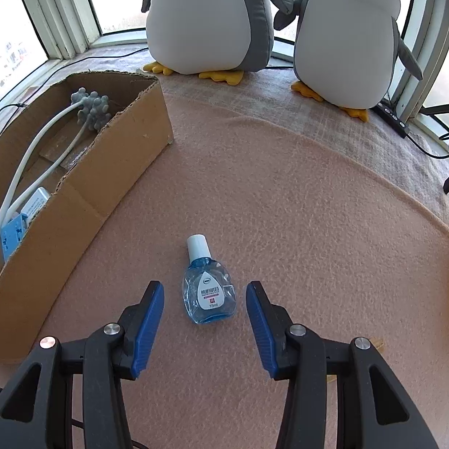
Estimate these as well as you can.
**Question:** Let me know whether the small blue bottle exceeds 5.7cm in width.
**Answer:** No

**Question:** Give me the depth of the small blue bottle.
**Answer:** 12.6cm

